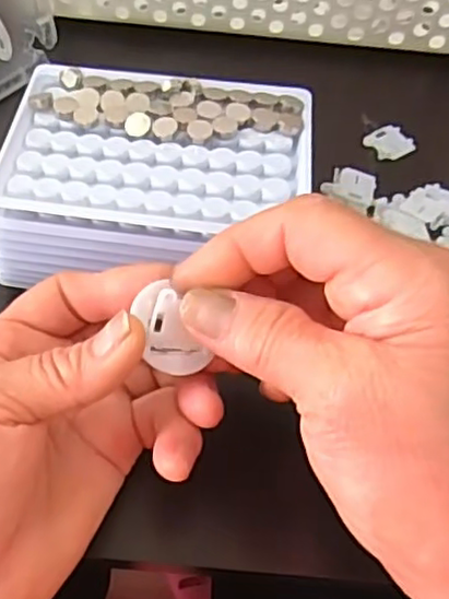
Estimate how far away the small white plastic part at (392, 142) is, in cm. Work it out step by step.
Endpoints: (361, 142), (415, 142)
Physical size ≈ 2.8 cm
Size in the image = 415 - 361 = 54 px
Focal length ≈ 710 px
Distance from the camera = focal length × physical size / size in the image = 710 × 2.8 / 54 = 36.8 cm
